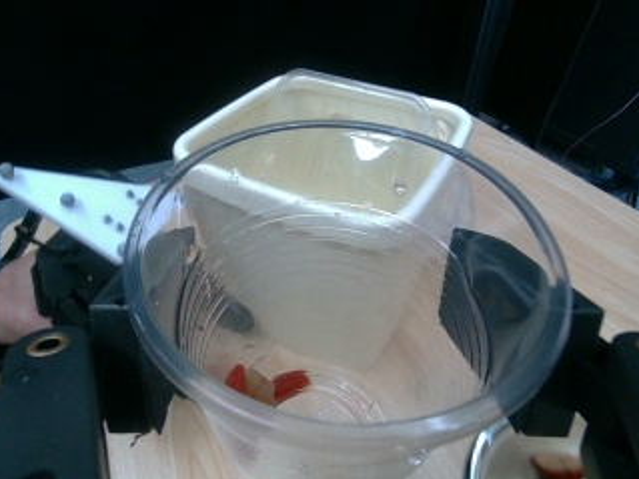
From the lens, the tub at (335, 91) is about 35 cm away.
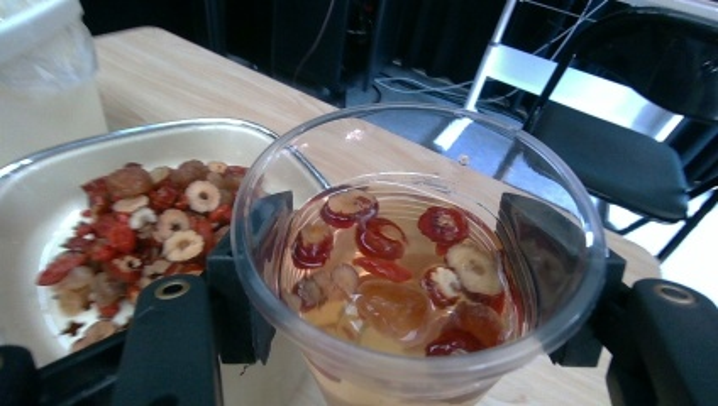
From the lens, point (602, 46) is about 72 cm away.
